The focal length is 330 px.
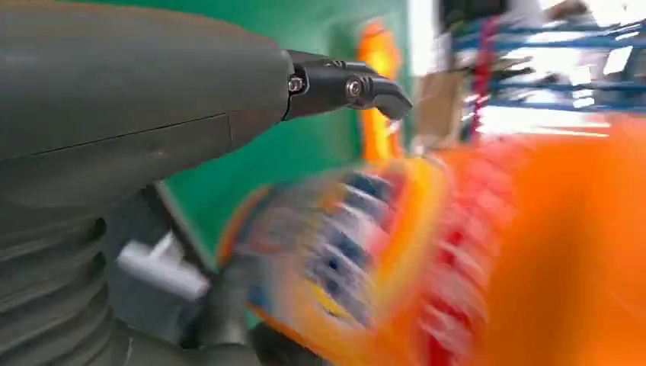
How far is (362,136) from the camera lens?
2.169 ft

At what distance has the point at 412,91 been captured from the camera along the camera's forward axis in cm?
96.8
